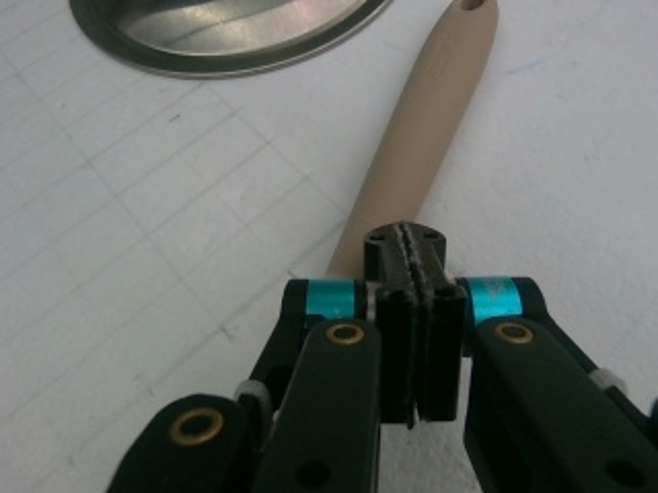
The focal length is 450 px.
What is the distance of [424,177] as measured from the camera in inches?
4.60

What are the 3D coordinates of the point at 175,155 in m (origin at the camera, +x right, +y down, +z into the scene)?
(-0.050, -0.030, 0.150)

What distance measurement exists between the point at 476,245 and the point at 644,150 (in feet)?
0.203

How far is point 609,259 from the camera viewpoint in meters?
0.117

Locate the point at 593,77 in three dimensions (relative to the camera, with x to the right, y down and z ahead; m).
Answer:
(0.088, -0.057, 0.144)

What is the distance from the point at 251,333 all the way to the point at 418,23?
0.415 ft

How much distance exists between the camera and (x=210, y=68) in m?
0.162

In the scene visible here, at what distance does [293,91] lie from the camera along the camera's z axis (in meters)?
0.156

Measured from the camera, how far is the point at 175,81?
0.165 m

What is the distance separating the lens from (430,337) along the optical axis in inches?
2.81

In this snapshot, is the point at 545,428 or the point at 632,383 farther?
the point at 632,383

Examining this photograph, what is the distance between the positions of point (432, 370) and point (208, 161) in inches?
4.15

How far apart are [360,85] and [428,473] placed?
4.75 inches

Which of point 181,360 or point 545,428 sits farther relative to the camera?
point 181,360

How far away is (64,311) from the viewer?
13.1 cm

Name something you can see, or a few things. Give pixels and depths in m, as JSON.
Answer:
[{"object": "spatula handle", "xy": [418, 132], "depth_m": 0.117}]

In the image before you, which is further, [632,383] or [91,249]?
[91,249]

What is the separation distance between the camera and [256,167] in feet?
0.473
